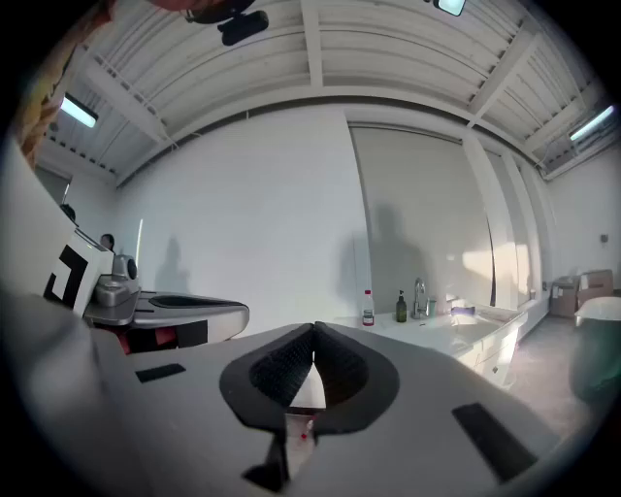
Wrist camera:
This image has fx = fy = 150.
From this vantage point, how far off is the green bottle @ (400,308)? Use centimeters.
Around 77.9 cm.

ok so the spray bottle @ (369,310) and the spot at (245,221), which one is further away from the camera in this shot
My answer is the spot at (245,221).

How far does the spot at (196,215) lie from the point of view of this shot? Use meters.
1.121 m.

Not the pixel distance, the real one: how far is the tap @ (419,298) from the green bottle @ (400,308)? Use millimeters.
Somewhere around 149 mm.

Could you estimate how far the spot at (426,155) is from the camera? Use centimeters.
I'd say 115.4 cm.

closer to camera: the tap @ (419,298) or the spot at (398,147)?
The tap @ (419,298) is closer.

